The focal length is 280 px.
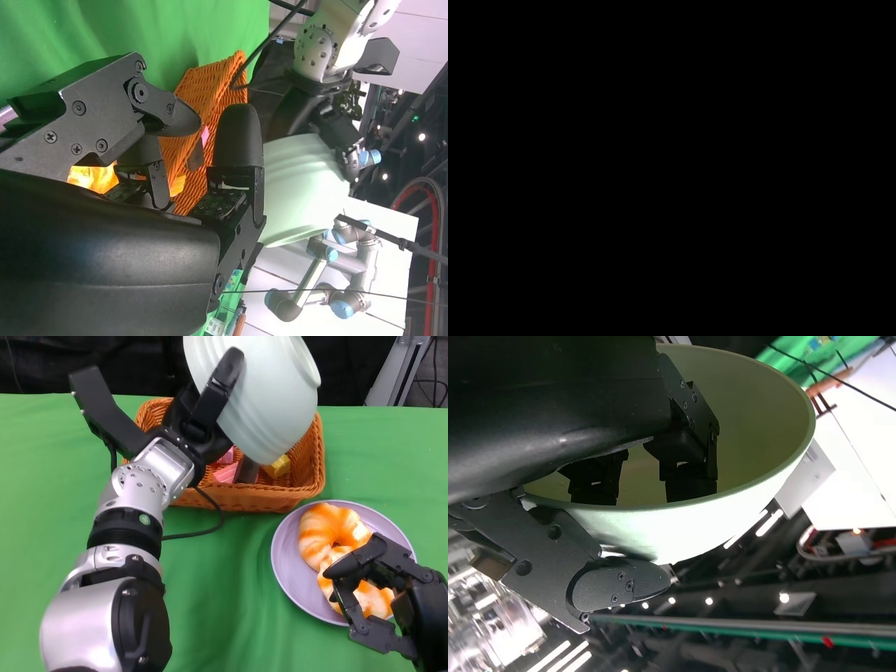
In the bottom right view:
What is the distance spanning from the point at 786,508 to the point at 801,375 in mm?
522

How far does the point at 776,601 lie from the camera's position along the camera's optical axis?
4012 millimetres

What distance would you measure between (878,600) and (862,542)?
891 mm

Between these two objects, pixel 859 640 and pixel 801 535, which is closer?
pixel 859 640

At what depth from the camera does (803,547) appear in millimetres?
4587

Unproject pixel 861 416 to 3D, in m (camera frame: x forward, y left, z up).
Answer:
(1.576, -1.076, 0.516)

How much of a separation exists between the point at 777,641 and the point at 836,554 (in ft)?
5.09

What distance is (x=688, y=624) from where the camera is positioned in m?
4.66

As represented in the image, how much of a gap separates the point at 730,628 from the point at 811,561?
5.378ft

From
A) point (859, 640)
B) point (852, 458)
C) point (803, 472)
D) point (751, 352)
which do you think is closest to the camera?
point (751, 352)

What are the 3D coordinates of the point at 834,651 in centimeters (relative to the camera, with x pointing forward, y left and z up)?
(304.0, -177.6, -165.4)

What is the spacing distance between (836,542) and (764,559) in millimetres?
1273

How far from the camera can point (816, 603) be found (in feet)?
11.41

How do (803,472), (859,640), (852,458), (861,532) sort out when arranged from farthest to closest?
(861,532), (859,640), (852,458), (803,472)

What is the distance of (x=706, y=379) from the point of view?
22.3 cm

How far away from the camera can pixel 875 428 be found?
154.2 cm

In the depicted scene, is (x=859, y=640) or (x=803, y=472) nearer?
(x=803, y=472)

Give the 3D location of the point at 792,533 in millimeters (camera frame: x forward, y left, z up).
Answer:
(5014, -2114, -537)

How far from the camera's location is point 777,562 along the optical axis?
4.71m

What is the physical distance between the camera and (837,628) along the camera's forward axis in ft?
9.23

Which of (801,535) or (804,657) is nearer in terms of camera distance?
(804,657)

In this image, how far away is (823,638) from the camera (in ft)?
9.60

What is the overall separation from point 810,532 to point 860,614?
1.89 metres
